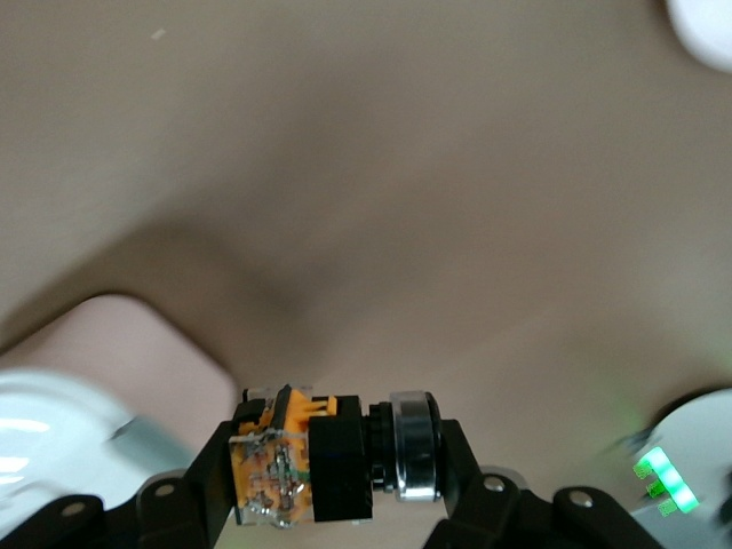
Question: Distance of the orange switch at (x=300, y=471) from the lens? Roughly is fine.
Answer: Estimated at 13 cm.

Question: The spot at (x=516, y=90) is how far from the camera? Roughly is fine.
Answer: Maybe 35 cm.

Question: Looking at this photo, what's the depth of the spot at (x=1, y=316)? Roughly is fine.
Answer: Around 45 cm.

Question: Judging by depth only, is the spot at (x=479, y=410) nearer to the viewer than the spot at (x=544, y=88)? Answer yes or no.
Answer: No

